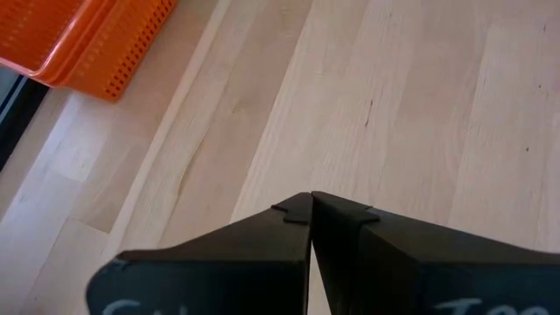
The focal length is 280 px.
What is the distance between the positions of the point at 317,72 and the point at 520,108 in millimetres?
144

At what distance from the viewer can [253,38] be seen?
259 mm

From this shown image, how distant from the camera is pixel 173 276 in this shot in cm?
3.9

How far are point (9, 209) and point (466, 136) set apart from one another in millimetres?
393

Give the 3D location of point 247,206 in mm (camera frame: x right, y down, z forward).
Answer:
(-26, 35, 212)

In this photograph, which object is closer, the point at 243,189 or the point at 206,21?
the point at 243,189

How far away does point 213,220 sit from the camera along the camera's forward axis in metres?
0.215

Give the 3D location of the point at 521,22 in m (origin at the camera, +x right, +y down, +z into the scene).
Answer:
(0.176, -0.102, 0.207)

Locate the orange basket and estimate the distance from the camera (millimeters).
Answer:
[88, 44], 211 millimeters

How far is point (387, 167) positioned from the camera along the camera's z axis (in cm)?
19.7

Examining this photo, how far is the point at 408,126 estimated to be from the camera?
202 millimetres

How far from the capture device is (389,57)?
22.2cm

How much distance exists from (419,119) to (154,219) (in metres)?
0.216

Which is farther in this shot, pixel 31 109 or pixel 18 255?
pixel 31 109

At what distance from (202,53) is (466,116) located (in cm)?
22.7

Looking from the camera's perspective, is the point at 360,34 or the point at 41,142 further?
the point at 41,142

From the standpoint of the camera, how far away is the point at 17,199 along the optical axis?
26.5 cm

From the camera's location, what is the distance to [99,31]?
21.4cm
